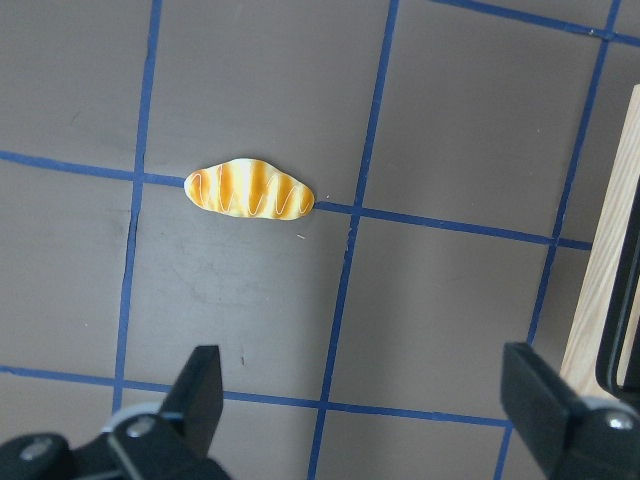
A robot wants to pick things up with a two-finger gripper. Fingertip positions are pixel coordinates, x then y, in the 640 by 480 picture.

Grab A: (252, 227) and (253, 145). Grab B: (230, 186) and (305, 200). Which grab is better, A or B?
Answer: A

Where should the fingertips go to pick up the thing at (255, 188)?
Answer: [[249, 225], [253, 148]]

